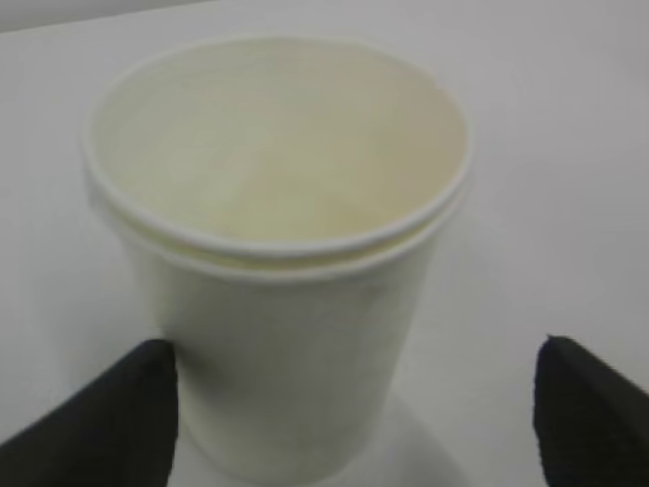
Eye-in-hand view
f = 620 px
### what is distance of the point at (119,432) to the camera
~3.5 inches

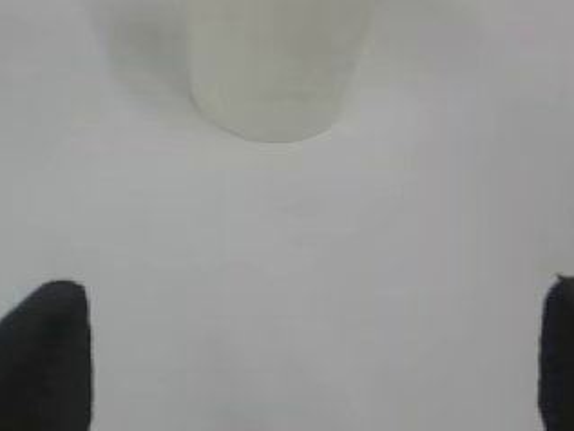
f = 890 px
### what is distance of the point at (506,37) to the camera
~13.0 inches

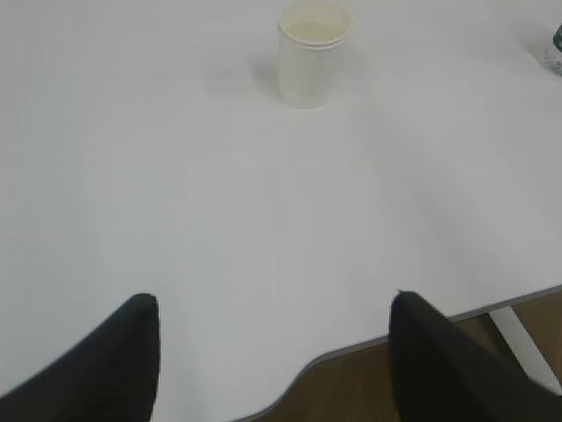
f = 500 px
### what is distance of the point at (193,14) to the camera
~23.1 inches

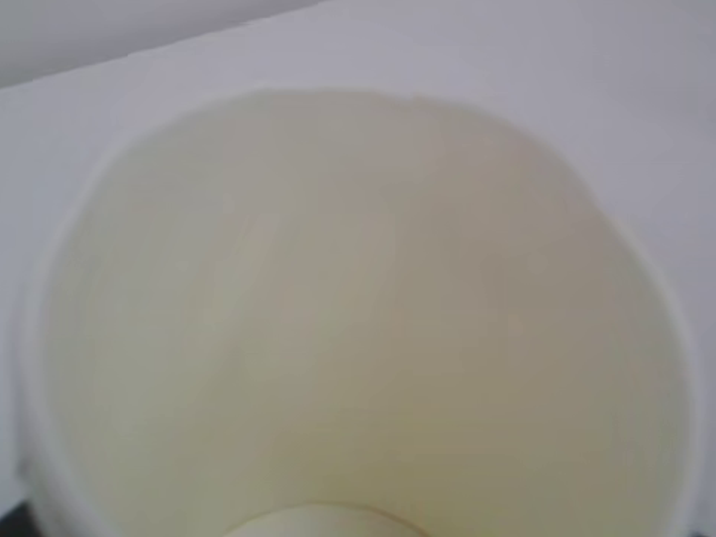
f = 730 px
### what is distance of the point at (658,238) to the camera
~8.9 inches

